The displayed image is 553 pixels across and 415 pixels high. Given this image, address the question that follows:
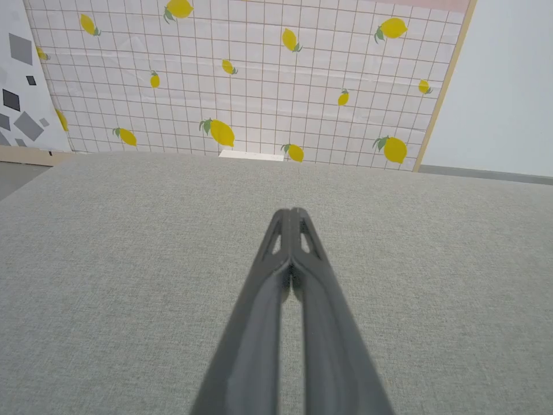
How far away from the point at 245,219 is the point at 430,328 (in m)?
0.200

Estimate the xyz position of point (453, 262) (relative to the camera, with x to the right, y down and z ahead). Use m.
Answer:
(0.175, 0.055, 0.274)

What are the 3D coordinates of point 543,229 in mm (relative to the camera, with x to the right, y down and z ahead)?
(334, 27, 333)

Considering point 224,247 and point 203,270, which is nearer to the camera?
point 203,270

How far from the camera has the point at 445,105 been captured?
38.91 inches

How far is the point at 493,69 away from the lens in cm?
90.7

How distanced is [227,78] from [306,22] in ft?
0.897

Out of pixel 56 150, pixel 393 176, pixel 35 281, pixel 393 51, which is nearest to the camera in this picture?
pixel 35 281

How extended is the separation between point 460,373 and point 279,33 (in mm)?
832

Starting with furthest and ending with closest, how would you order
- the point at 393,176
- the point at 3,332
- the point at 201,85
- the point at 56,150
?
the point at 56,150
the point at 201,85
the point at 393,176
the point at 3,332

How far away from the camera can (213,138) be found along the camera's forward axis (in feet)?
3.116

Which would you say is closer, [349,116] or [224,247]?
[224,247]

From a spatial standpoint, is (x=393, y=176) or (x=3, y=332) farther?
(x=393, y=176)

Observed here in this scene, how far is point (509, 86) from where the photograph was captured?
93.3cm

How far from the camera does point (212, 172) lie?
0.409m

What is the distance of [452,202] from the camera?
1.229 feet

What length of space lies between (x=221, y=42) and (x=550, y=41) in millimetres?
1064

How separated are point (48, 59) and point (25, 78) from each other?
115 mm

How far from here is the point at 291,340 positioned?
0.674ft

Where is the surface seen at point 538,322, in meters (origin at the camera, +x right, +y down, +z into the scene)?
(0.220, 0.097, 0.224)

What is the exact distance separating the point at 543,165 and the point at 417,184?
1.132 m

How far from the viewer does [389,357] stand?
20.0cm

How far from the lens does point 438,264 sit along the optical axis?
270mm
